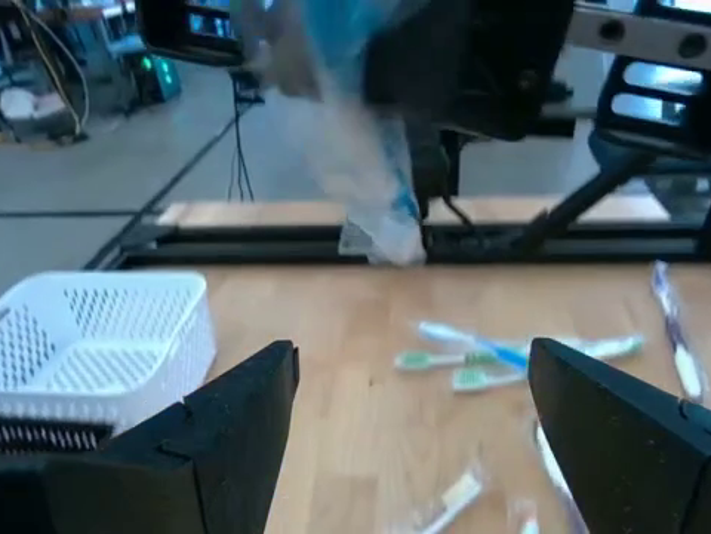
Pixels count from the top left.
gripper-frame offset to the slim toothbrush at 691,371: Right: 27 centimeters, then down: 17 centimeters, then forward: 26 centimeters
